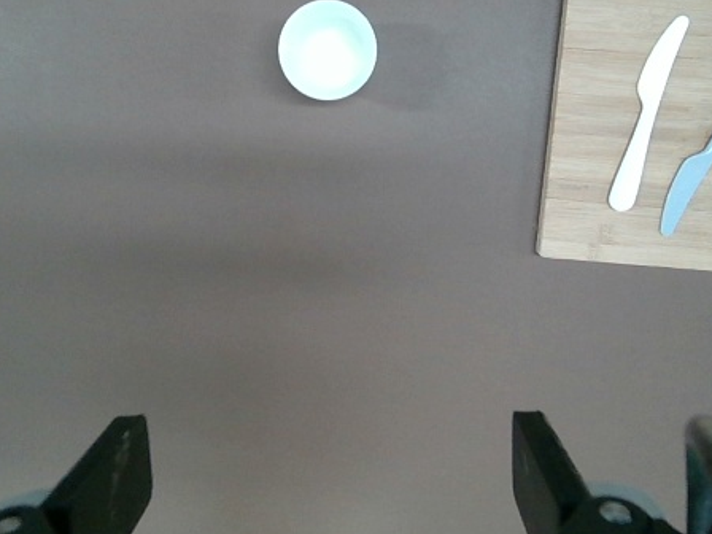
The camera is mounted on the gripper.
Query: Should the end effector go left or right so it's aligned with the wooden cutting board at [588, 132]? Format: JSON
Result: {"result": "right"}
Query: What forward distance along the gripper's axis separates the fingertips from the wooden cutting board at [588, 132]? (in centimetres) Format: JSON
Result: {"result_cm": 38.6}
